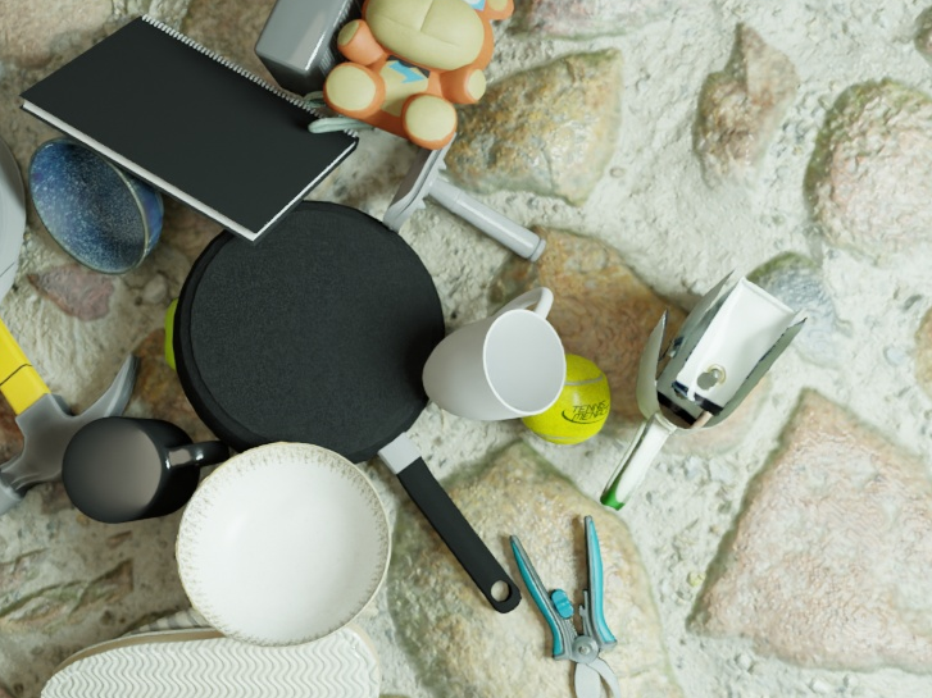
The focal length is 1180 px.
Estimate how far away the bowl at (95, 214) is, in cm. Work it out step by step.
Opposite edges: (28, 167), (153, 249)
Real span ≈ 11.5 cm
Apparent span = sqrt((153 - 28)^2 + (249 - 167)^2) = 149 px
Depth = focal length * real span / apparent span = 1180 * 11.5 / 149 = 91.1 cm
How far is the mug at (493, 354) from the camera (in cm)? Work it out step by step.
Opposite edges: (423, 367), (566, 367)
Real span ≈ 10.0 cm
Apparent span = 566 - 423 = 143 px
Depth = focal length * real span / apparent span = 1180 * 10.0 / 143 = 82.5 cm
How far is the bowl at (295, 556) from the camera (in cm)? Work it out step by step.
Opposite edges: (175, 545), (390, 545)
Real span ≈ 15.0 cm
Apparent span = 390 - 175 = 215 px
Depth = focal length * real span / apparent span = 1180 * 15.0 / 215 = 82.3 cm
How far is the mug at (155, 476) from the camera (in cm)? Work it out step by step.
Opposite edges: (67, 445), (229, 457)
Real span ≈ 12.2 cm
Apparent span = sqrt((229 - 67)^2 + (457 - 445)^2) = 162 px
Depth = focal length * real span / apparent span = 1180 * 12.2 / 162 = 88.9 cm
